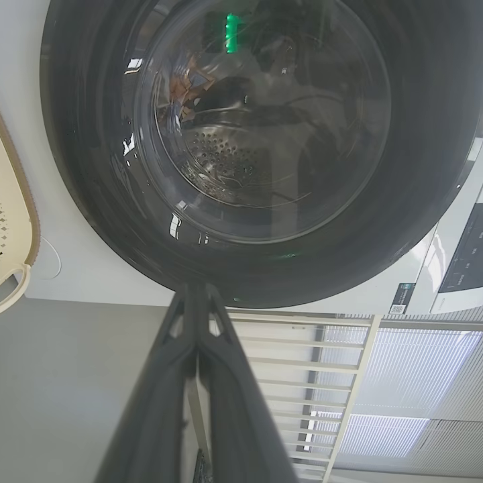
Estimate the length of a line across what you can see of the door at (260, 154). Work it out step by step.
Actual size ≈ 45.2 cm
Edge pixels: (52, 154), (466, 154)
Size in the image = 466 − 52 = 414 px
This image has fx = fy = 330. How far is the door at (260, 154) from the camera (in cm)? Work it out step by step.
Depth = focal length × actual size / size in the image = 330 × 45.2 / 414 = 36.0 cm
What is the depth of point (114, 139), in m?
0.387
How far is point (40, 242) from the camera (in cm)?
52.2
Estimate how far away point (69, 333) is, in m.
0.797
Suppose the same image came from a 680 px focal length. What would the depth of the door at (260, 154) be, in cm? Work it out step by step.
Depth = focal length × actual size / size in the image = 680 × 45.2 / 414 = 74.2 cm
